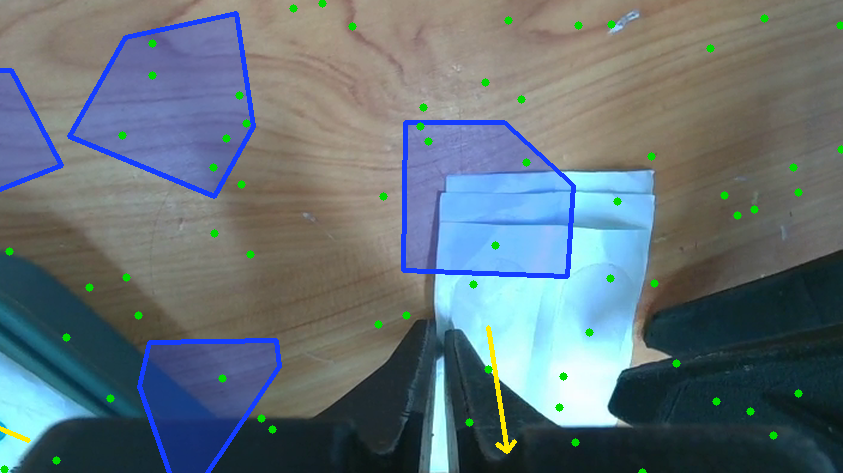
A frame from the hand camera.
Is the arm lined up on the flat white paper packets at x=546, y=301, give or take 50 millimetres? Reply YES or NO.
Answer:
YES
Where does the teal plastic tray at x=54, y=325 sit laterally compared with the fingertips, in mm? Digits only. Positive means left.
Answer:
+77
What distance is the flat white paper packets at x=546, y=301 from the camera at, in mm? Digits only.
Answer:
153
